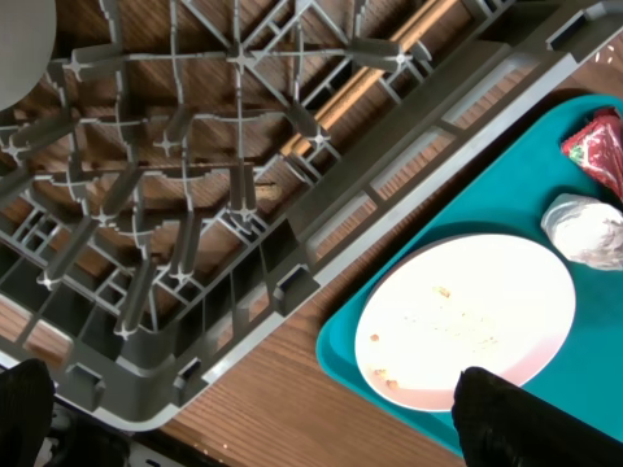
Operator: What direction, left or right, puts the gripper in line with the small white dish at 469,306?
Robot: I'm going with right.
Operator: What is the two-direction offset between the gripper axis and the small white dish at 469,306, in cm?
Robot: It's 18.5 cm to the right and 14.4 cm down.
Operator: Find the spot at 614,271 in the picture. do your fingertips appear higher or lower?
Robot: In the picture, the fingertips appear lower than the spot at 614,271.
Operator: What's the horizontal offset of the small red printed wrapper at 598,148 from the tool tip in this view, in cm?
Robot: That's 24.5 cm to the right.
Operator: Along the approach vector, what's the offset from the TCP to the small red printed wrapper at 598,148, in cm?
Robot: 22.5 cm forward.
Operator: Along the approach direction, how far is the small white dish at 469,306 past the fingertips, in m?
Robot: Roughly 0.229 m.
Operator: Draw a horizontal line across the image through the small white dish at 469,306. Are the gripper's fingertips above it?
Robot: No.
